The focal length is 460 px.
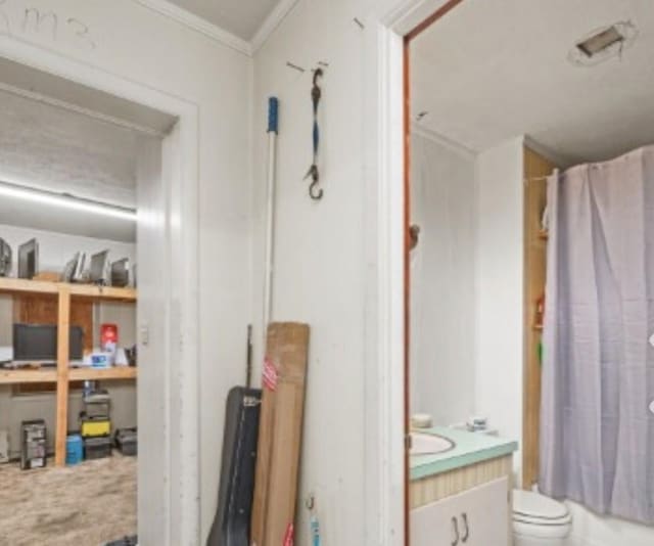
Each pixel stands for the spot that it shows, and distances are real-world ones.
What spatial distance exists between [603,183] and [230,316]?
2099 millimetres

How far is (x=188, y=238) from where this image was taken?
67.9 inches

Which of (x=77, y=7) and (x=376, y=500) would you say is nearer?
(x=376, y=500)

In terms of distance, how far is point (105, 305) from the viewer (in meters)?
5.39

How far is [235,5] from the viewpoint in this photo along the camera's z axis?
67.2 inches

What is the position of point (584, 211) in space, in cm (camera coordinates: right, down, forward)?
(142, -34, 254)

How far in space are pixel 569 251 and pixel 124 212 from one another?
372cm

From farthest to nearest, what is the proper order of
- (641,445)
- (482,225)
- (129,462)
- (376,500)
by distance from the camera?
1. (129,462)
2. (482,225)
3. (641,445)
4. (376,500)

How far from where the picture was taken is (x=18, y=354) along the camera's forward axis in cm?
450

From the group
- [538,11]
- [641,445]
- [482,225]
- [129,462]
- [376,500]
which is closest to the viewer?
[376,500]

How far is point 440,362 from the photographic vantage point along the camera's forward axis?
2518 millimetres

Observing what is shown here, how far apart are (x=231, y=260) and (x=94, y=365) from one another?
380cm

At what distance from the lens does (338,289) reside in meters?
1.38

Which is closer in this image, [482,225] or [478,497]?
[478,497]

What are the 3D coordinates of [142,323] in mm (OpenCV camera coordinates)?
(-868, 238, 2164)

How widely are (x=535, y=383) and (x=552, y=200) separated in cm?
106

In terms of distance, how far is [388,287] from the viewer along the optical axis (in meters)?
1.19

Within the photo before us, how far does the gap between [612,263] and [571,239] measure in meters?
0.25

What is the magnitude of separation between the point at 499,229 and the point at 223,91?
1758 millimetres

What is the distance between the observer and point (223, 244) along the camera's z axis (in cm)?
181

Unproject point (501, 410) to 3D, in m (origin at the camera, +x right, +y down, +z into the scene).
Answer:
(1.00, 0.79, 2.63)

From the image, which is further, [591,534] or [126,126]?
[591,534]

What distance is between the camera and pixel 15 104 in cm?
240
